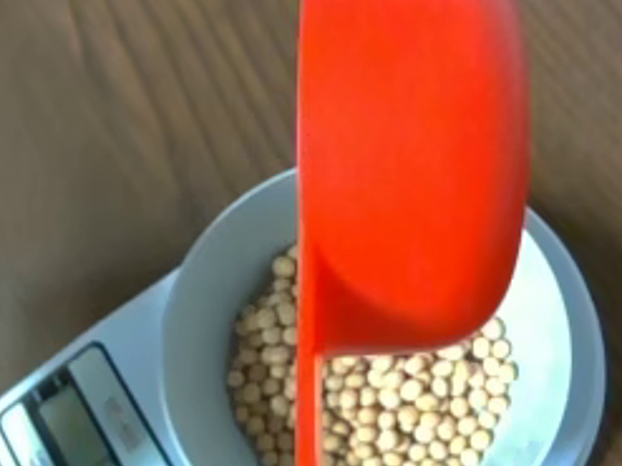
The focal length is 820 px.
What's the camera's distance to pixel 552,379? (in centimeters) Leave out the unit.

22.9

What's the camera's distance to pixel 263,164? (in centimeters) Leave out the unit.

34.6

What's the camera's distance to pixel 595,437? (in centimeters) Leave out the unit.

27.7

What's the camera's distance to pixel 434,217? (in centimeters) Leave out the unit.

9.3

What's the camera's distance to pixel 23,303? (in centimeters) Leave out the unit.

34.5

What's the camera's distance to pixel 182,235? (in centimeters) Leave out the unit.

34.2

How far from the camera would you say pixel 399,421 is? (in centimeters) Leave out the unit.

25.9

Please compute the straight-line distance between pixel 23,303 and pixel 595,437. (in centimeters) Leave out the unit.

23.4

